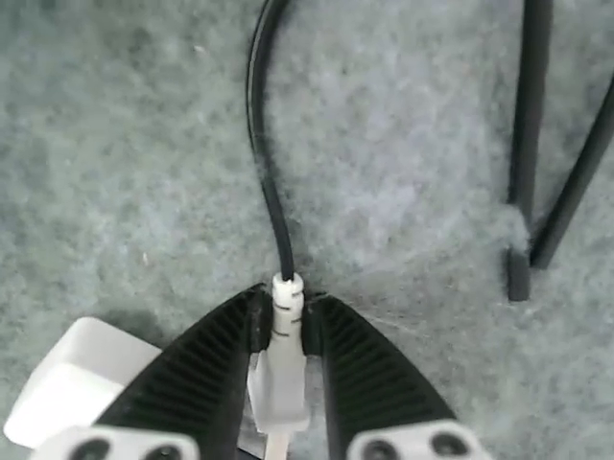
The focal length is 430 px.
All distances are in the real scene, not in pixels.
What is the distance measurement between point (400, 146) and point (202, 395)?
0.228 ft

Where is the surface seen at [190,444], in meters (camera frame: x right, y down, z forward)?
(-0.021, 0.036, 0.073)

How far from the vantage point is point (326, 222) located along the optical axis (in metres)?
0.110

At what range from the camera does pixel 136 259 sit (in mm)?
113

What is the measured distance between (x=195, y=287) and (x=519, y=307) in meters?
0.090

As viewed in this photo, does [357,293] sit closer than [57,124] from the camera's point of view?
No

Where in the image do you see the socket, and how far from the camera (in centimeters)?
[67,393], 9.8 centimeters

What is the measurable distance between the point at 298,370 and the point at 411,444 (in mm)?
48

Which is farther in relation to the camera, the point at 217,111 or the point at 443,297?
the point at 443,297

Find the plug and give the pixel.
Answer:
[279, 379]

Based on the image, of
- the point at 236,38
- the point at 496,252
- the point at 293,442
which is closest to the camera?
the point at 236,38

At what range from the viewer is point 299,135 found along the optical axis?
101 millimetres

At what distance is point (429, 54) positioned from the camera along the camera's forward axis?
0.311 feet

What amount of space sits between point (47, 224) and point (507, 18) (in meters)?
0.117

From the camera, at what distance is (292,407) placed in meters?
0.119

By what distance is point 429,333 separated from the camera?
0.125 meters

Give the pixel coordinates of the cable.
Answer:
(264,144)

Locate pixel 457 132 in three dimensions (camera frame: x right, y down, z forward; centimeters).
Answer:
(3.3, -2.3, 10.2)

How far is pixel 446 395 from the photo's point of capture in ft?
0.445

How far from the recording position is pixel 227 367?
0.094m
